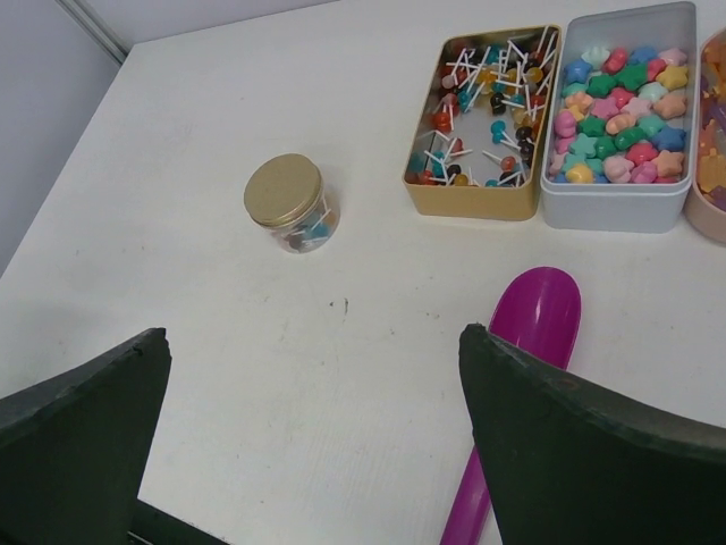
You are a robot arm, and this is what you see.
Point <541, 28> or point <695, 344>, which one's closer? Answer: Point <695, 344>
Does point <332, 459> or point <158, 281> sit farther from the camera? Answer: Point <158, 281>
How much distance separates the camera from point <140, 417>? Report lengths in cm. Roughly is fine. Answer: 12 centimetres
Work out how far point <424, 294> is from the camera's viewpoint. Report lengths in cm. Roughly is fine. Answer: 46 centimetres
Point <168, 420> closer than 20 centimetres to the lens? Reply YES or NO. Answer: NO
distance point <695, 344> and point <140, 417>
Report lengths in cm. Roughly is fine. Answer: 38 centimetres
